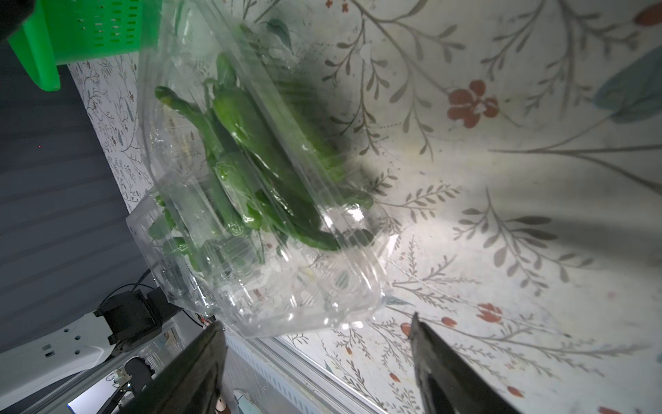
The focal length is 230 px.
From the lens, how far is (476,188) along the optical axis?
0.374 feet

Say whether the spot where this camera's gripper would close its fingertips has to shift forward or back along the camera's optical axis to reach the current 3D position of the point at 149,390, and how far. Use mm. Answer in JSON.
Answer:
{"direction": "back", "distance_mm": 40}

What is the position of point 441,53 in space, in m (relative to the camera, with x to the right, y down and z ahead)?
(0.055, -0.063, 0.105)

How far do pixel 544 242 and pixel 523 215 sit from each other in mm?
14

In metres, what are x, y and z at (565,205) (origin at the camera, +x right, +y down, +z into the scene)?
(0.102, 0.001, 0.097)

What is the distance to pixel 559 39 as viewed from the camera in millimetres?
83

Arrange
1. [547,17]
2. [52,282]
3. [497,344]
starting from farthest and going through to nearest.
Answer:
[52,282]
[497,344]
[547,17]

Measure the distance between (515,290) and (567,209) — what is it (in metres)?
0.04

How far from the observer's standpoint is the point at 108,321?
38.0 cm

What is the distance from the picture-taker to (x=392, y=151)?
0.13m

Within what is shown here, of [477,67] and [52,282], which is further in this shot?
[52,282]

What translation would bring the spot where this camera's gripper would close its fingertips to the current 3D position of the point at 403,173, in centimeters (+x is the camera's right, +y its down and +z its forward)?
(4.7, -6.7, 3.8)

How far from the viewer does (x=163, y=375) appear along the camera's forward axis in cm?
6.0

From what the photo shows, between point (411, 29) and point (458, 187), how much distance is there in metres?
0.07

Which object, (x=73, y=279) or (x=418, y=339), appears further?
(x=73, y=279)

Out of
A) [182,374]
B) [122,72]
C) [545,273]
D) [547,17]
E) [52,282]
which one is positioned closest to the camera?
[182,374]

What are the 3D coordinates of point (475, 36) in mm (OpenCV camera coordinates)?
(64, -64, 96)

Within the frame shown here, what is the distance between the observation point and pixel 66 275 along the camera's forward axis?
0.55m

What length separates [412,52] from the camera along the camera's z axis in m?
0.11

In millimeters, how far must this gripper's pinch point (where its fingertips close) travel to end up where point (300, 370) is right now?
259

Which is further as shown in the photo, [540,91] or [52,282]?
[52,282]

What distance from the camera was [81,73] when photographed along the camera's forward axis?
45.0 centimetres

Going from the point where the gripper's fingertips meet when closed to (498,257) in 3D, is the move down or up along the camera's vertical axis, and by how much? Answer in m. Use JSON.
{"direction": "up", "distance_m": 0.025}

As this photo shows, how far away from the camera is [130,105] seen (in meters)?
0.35

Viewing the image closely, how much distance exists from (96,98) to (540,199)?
660 millimetres

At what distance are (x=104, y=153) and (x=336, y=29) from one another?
2.207 ft
